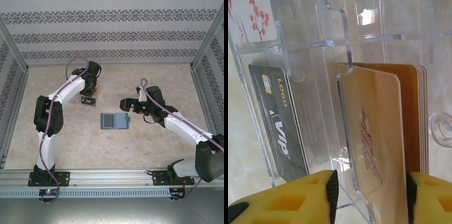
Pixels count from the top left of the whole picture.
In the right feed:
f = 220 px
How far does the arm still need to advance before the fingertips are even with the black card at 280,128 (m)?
0.043

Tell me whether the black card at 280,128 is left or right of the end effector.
left

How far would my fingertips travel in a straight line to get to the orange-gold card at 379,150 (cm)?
1.4

